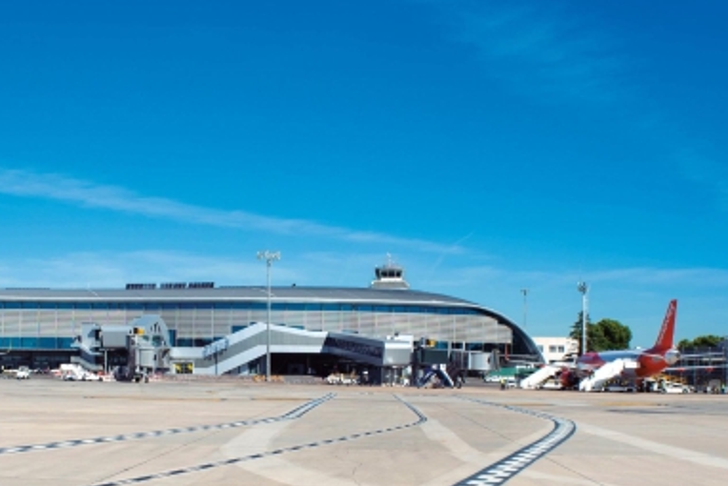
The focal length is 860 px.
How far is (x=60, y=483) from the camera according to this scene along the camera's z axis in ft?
49.4

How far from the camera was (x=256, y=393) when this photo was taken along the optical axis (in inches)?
2604

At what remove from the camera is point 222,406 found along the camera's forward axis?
4444 cm

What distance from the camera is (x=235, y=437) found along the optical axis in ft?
84.3

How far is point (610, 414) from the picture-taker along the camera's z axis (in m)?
45.5

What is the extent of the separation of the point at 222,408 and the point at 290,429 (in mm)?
13985

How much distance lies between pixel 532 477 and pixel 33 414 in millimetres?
24439

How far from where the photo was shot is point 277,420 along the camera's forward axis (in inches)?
1360

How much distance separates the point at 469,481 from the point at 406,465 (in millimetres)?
2692

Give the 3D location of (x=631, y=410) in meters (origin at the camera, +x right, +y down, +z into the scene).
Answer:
(15.81, 9.96, 50.86)

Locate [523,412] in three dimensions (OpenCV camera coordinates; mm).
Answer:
(8395, 8998, 45193)

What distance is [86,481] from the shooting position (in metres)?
15.4

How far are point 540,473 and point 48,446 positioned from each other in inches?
485

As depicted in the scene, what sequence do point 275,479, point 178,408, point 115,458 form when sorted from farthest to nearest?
1. point 178,408
2. point 115,458
3. point 275,479

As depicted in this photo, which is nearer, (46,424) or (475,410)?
(46,424)

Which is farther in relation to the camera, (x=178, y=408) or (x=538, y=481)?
(x=178, y=408)

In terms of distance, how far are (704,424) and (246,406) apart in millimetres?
22573

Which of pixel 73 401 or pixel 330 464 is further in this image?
pixel 73 401

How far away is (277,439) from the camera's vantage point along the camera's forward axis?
2534 cm

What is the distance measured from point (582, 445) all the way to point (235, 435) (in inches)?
418

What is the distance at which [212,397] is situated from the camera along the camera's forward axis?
186 ft

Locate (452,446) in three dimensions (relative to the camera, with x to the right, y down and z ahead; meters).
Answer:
(2.48, 5.74, 23.85)

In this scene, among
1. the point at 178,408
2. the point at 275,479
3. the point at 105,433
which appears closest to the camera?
the point at 275,479
